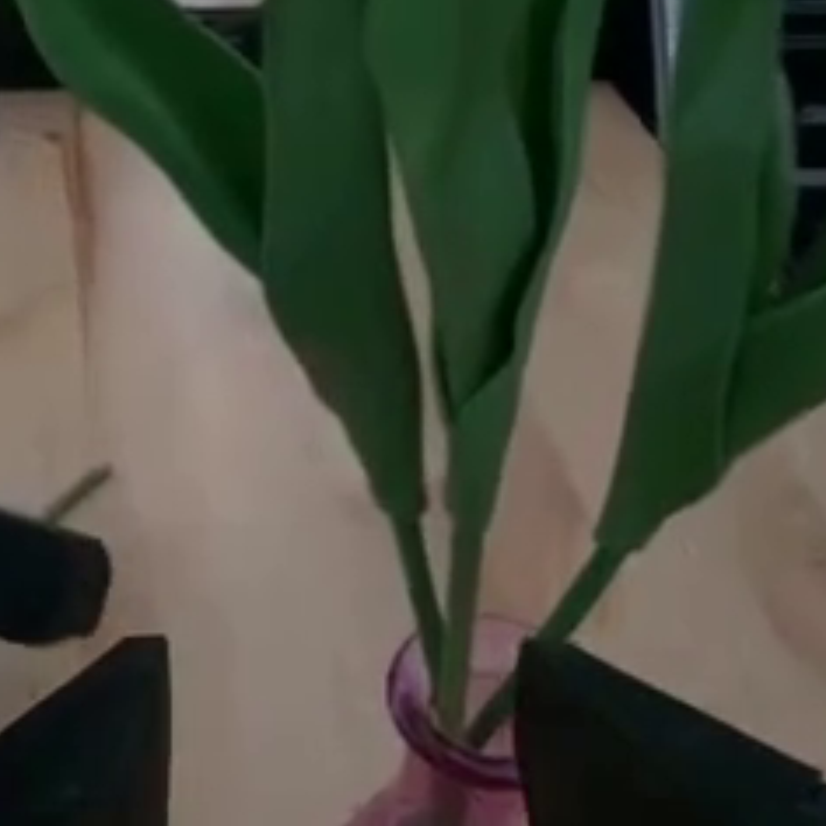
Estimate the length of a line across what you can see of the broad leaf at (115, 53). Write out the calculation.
True size: about 1.5 cm
Edges: (73, 88), (173, 7)
Size in pixels = sqrt((173 - 73)^2 + (88 - 7)^2) = 129 px
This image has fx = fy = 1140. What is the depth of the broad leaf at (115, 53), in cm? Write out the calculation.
Depth = focal length * true size / size in pixels = 1140 * 1.5 / 129 = 13.3 cm
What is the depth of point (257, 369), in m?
0.49
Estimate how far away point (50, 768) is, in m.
0.08
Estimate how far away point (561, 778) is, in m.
0.09
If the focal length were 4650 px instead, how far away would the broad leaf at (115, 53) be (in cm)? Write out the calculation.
Depth = focal length * true size / size in pixels = 4650 * 1.5 / 129 = 54.1 cm
